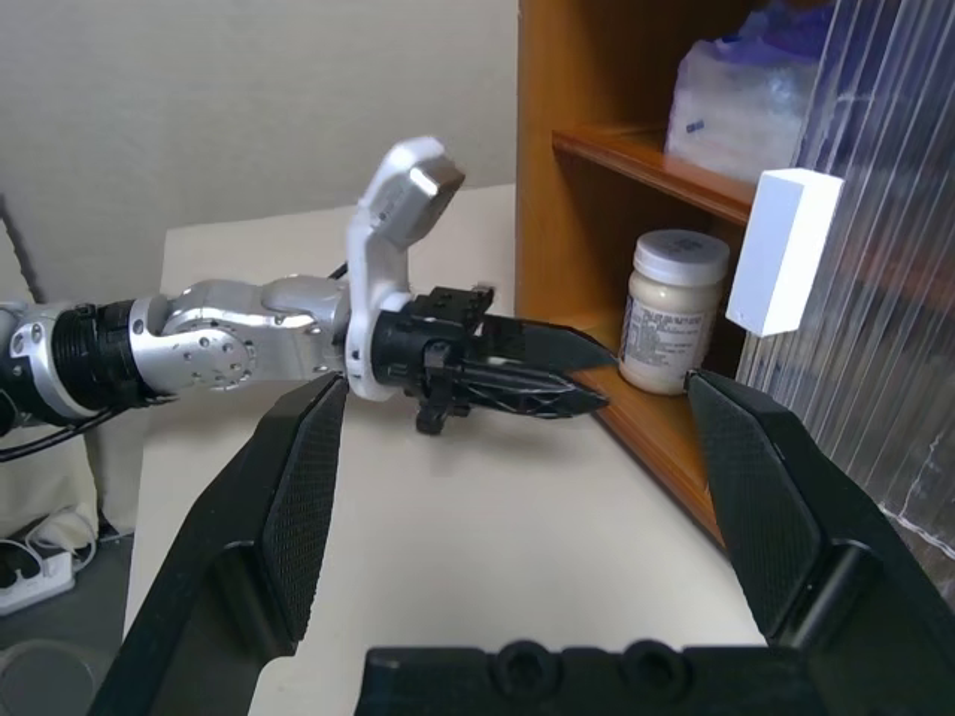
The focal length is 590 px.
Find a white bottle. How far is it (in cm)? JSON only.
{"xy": [681, 264], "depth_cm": 31.5}
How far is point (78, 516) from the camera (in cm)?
111.5
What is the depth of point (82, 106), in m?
0.889
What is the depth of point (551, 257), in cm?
41.1
